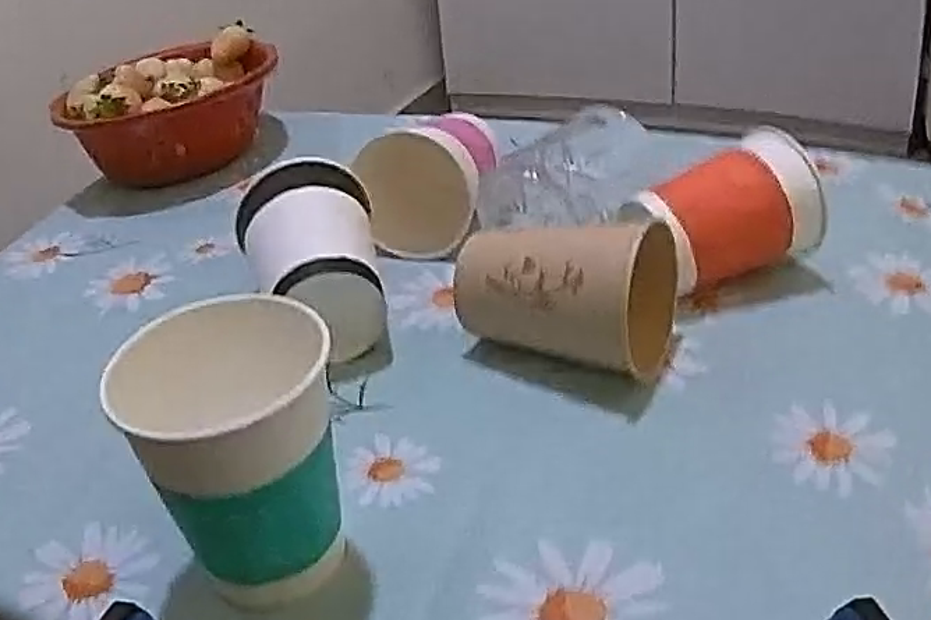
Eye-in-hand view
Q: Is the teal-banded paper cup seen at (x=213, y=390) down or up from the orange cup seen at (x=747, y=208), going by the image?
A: down
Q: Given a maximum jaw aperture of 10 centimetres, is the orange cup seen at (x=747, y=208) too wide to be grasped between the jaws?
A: Nope
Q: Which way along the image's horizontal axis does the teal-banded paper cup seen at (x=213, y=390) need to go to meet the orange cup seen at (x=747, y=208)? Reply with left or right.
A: right
